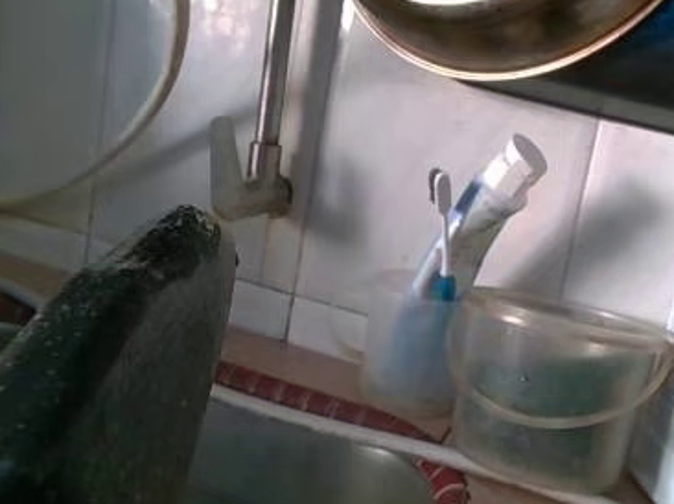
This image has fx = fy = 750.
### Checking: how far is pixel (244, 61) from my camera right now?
21.3 inches.

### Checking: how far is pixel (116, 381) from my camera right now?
2.6 inches.

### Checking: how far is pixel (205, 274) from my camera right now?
3.6 inches.

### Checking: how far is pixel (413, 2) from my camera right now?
16.5 inches.

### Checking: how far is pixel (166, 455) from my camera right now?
3.2 inches.

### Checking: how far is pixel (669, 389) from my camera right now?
15.3 inches.

